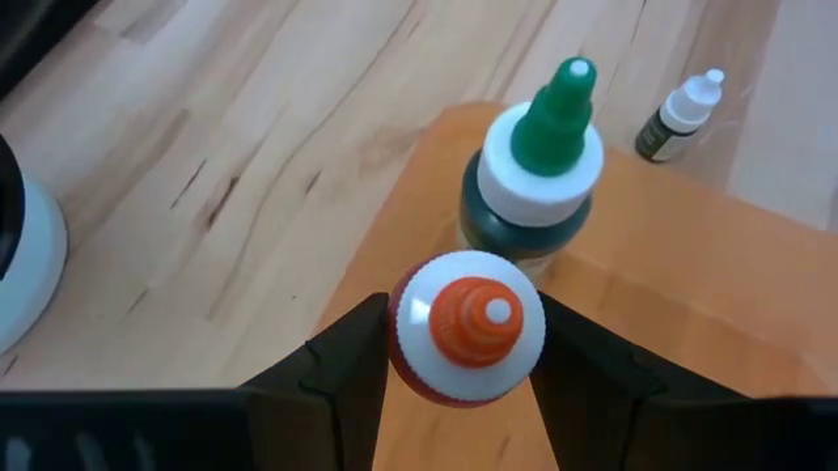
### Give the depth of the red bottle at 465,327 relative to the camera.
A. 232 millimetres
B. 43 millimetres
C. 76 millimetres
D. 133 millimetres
C

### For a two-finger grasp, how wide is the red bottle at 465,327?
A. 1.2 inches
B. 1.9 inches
A

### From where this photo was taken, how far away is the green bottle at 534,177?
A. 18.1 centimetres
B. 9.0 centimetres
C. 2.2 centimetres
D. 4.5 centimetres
B

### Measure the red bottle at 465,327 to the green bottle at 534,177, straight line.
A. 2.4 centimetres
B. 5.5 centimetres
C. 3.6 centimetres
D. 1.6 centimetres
C

